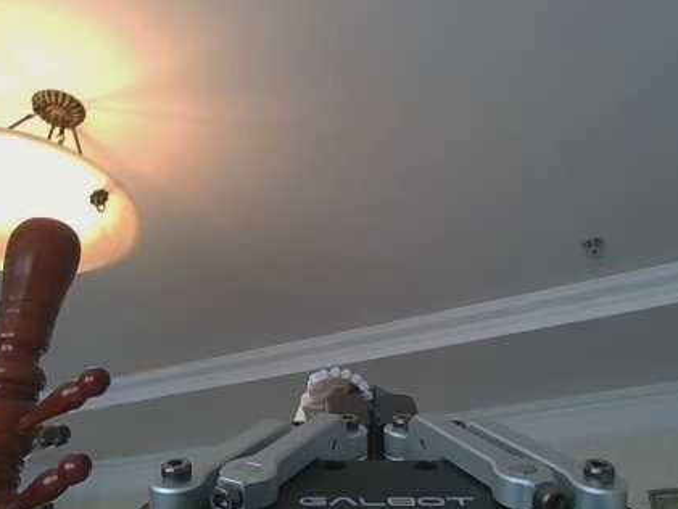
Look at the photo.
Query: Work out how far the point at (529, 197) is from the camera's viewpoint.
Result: around 212.0 centimetres
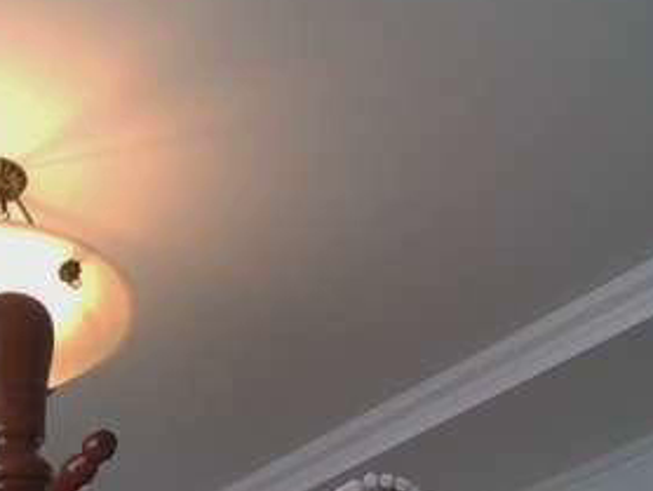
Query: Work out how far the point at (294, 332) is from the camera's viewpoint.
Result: around 277.7 centimetres
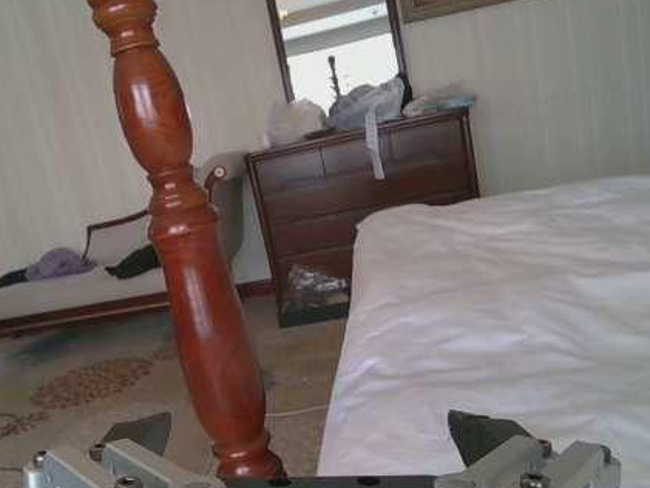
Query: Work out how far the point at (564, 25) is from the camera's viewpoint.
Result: around 350.6 centimetres
